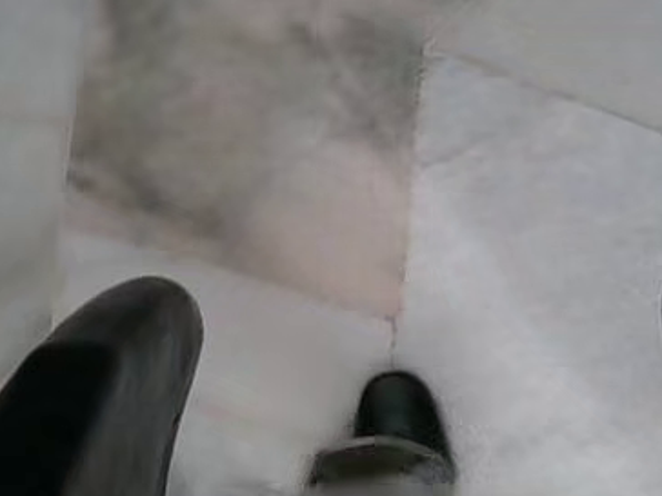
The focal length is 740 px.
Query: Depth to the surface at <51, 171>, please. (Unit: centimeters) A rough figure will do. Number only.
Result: 67
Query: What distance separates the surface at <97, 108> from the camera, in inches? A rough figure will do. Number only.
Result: 26
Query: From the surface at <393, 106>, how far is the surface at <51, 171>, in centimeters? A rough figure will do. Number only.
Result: 31
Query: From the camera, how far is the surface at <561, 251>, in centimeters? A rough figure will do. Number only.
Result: 60
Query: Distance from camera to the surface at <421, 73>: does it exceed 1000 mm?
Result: No
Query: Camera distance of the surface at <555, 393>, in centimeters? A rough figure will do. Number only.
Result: 59
